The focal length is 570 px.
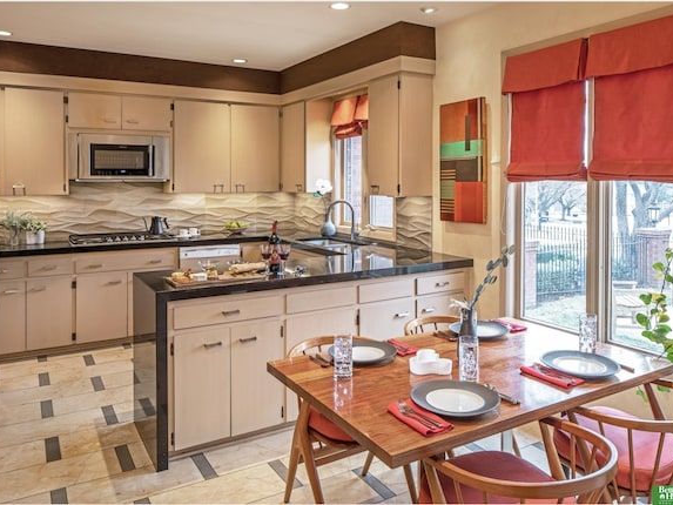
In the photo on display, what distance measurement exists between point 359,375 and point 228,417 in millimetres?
1273

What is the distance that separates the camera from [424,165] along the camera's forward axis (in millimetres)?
4219

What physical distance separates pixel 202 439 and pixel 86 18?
10.2 feet

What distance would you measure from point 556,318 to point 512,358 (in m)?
1.31

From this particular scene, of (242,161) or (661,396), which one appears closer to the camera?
(661,396)

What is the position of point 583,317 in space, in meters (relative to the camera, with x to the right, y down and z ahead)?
(1.03, 0.27, 2.34)

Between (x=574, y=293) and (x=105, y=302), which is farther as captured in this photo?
(x=105, y=302)

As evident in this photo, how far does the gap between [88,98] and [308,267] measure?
9.71 ft

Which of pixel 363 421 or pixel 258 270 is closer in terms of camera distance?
pixel 363 421

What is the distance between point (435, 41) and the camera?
417 cm

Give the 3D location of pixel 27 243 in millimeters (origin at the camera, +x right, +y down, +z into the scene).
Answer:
(-2680, -76, 4986)

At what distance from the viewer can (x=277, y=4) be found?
12.4 ft

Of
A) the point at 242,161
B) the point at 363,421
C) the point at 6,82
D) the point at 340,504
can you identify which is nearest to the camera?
the point at 363,421

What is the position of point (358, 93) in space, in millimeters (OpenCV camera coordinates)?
(201, -1424, 5059)

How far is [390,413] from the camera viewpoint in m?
1.77

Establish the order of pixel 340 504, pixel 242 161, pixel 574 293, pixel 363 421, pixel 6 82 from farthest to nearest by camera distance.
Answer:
pixel 242 161, pixel 6 82, pixel 574 293, pixel 340 504, pixel 363 421

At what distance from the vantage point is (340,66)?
4802mm

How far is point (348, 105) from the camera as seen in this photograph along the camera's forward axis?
5.24 m

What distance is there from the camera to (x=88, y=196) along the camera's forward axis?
551 cm

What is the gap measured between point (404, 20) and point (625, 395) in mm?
2831

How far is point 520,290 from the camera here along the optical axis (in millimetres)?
3669

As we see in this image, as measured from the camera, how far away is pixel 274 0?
3.71 meters

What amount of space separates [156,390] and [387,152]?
94.3 inches
